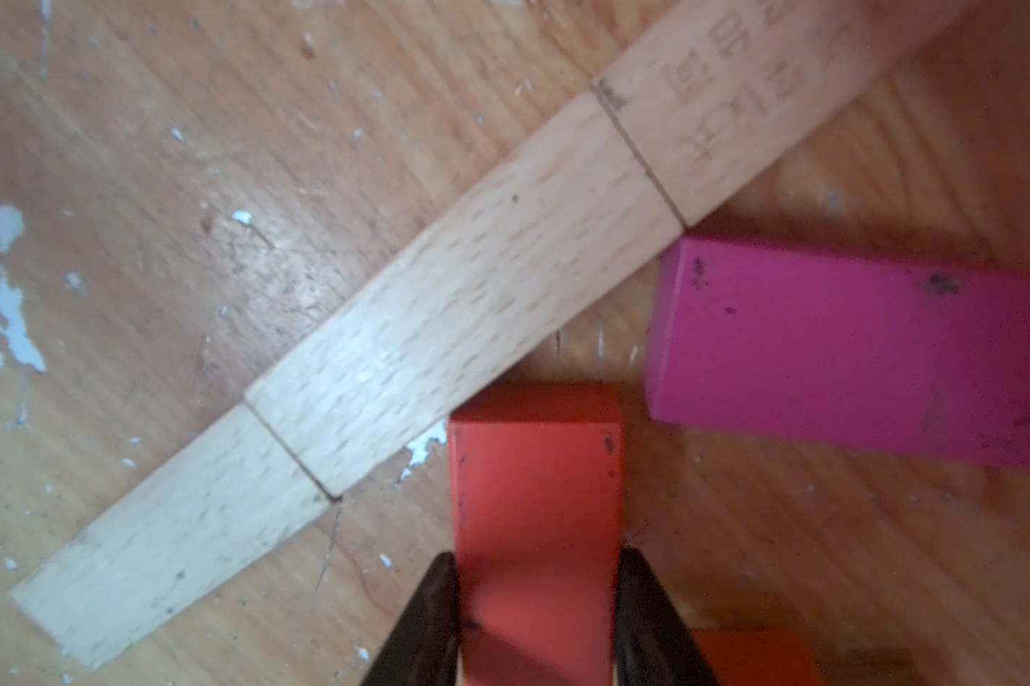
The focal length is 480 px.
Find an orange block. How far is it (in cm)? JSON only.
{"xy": [757, 674], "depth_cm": 9.6}
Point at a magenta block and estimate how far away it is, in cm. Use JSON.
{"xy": [869, 346], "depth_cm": 7.3}
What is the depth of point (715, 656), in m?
0.10
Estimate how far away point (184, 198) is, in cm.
9.1
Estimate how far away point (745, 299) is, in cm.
7.2
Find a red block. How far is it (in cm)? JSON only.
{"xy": [535, 466], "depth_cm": 8.2}
